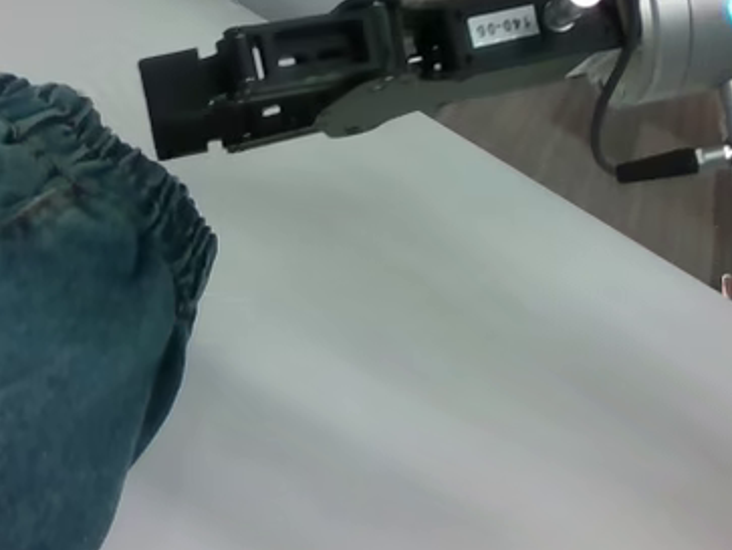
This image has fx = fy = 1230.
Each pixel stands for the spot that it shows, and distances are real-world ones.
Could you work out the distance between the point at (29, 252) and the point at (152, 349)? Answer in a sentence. The vector from the point at (29, 252) to the point at (152, 349) has a length of 1.7 in.
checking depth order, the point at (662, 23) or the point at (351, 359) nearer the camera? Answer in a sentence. Weighing the point at (662, 23) against the point at (351, 359) for camera distance, the nearer is the point at (662, 23).
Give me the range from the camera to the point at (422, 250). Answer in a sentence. The point at (422, 250) has a depth from the camera of 21.2 in.
